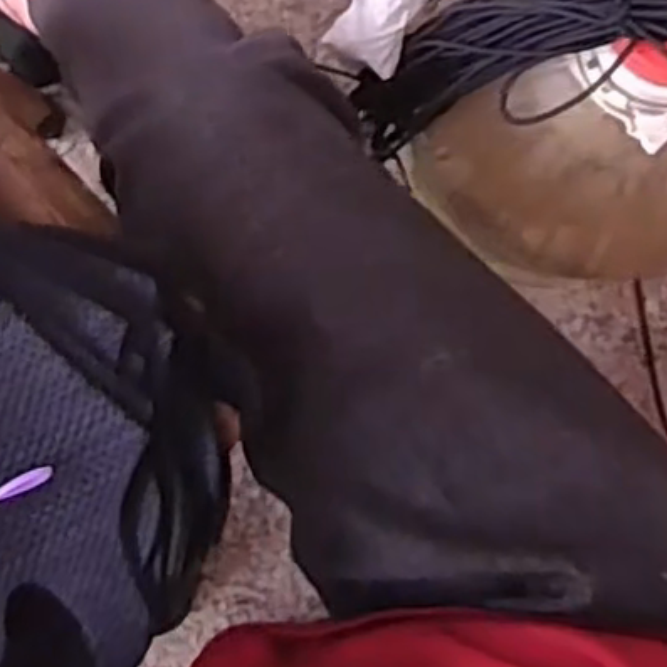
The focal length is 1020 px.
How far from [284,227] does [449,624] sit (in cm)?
17.5

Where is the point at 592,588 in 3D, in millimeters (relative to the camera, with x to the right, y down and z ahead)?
(99, 98, 418)

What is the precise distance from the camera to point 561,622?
1.357 feet

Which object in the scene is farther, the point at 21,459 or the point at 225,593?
the point at 225,593

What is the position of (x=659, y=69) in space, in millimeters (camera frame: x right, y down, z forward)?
(130, -107, 420)

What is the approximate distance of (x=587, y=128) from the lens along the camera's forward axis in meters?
0.478

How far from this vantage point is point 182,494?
36.4 centimetres

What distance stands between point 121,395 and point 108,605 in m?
0.073

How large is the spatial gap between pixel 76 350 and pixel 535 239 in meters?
0.280

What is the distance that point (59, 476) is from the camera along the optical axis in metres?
0.367

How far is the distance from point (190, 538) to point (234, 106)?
18.7 centimetres

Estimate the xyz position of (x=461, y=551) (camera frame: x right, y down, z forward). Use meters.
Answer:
(0.051, 0.088, 0.433)

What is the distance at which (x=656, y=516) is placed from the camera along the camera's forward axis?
1.430 feet

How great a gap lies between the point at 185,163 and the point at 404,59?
0.152 metres

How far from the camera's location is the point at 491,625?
0.417 m

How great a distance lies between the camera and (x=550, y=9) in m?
0.421

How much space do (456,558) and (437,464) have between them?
1.51 inches

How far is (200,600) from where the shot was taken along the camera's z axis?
847mm

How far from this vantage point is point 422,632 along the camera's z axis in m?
0.432
